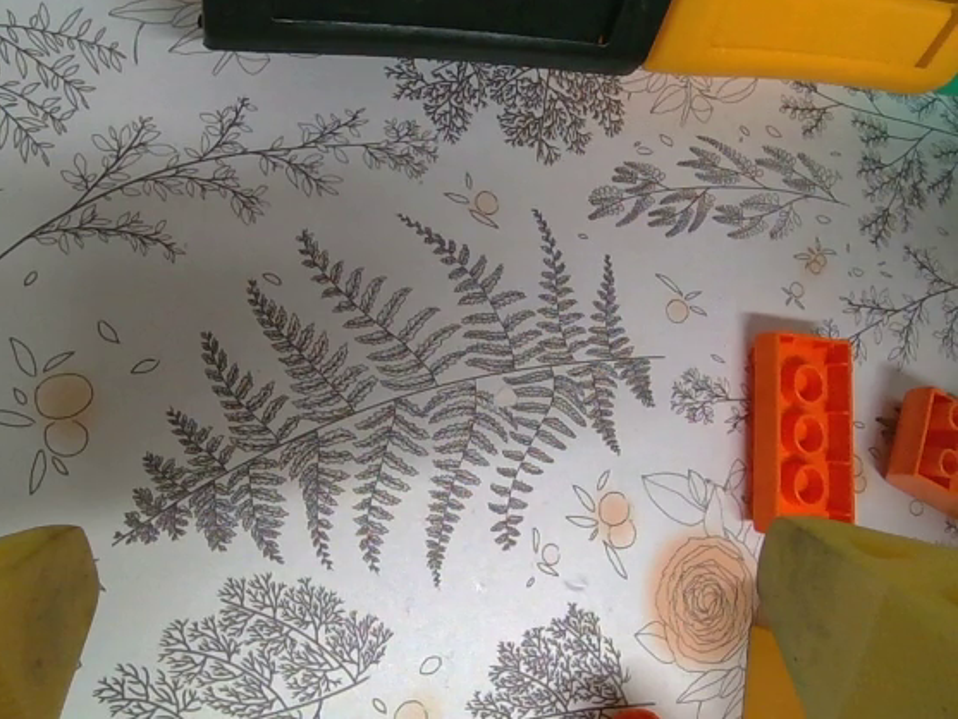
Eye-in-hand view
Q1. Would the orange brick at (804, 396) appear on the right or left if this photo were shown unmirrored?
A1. Right.

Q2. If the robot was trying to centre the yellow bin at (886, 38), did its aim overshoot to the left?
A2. Yes.

